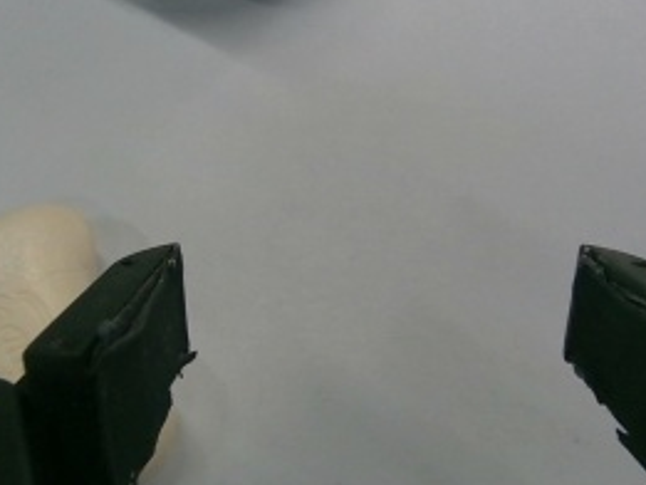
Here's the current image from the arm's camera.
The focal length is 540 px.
### Camera distance of the spot at column 607, row 164? I need it in cm. Round it.
22

### I need to know which of the spot at column 228, row 218 and the spot at column 444, row 87 is farther from the camera.
spot at column 444, row 87

### Pick the farther one: the spot at column 451, row 53 or the spot at column 330, row 236.
spot at column 451, row 53

### Who's closer to the camera, the spot at column 404, row 253 or the spot at column 28, row 28?
spot at column 404, row 253

### What is the distance between the spot at column 451, row 53 and the spot at column 330, row 236, measured point to point? I need it in cm. Round it.
11

